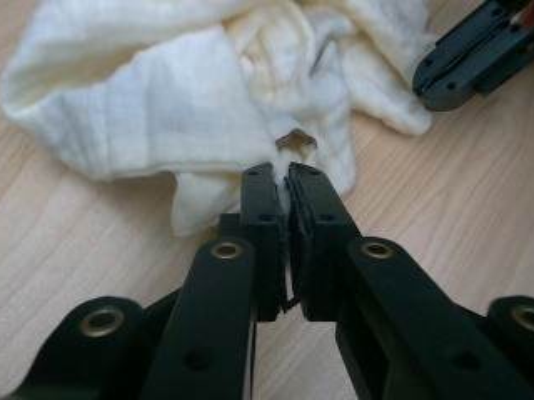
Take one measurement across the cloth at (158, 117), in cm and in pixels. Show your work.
Physical span ≈ 16.1 cm
Edges: (9, 117), (429, 117)
Span in the image = 429 − 9 = 420 px
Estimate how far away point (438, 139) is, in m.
0.165
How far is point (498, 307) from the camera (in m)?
0.060
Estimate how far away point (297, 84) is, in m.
0.136
